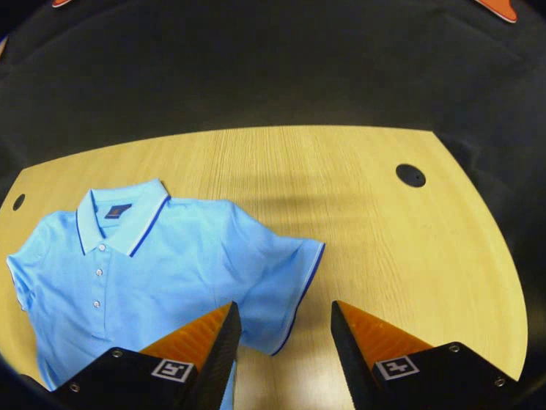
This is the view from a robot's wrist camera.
In this image, is the shirt seen at <139, 265> over 12 cm away from the camera? Answer yes or no.
yes
Of the spot at <347, 333> and the spot at <267, 227>, which has the smaller depth?
spot at <347, 333>
The spot at <303, 39> is how far from the camera in cm? A rough figure will do.
21
Are the camera and the spot at <449, 104> separated by more than 70 cm? Answer yes or no.
no
How far is the spot at <215, 31> from me, looking through this camera in cm? A rough figure will do.
20
Depth to the spot at <360, 128>, please. Report lengths in cm. A rough figure will do.
38
